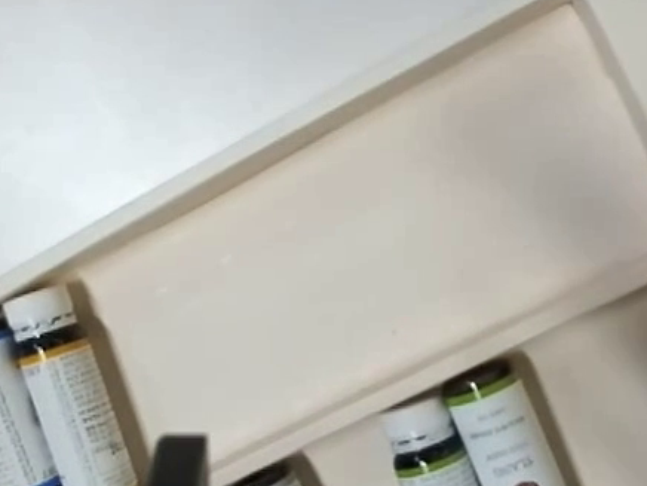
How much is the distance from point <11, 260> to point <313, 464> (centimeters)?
I'd say 12.5 centimeters.
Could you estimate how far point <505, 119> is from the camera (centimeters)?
Roughly 34.4 centimeters.
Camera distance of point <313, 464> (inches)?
Roughly 14.2 inches.
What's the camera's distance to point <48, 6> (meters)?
Roughly 0.365 meters.
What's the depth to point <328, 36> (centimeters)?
The depth is 35.2 centimeters.
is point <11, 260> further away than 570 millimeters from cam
No.
